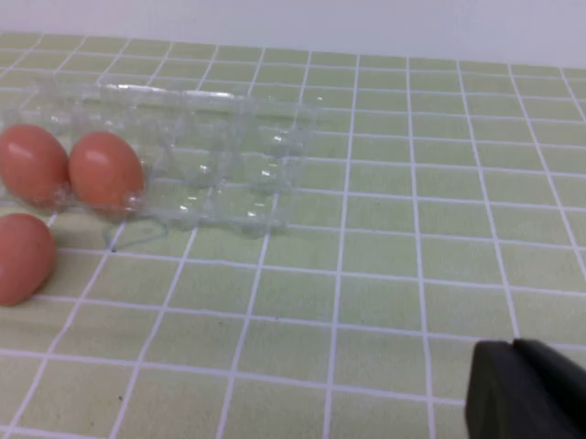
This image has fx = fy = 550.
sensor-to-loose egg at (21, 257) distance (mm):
293
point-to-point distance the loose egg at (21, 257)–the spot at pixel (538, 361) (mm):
266
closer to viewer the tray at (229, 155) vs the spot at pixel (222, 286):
spot at pixel (222, 286)
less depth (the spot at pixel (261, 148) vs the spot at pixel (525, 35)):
spot at pixel (261, 148)
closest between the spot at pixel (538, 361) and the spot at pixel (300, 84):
spot at pixel (538, 361)
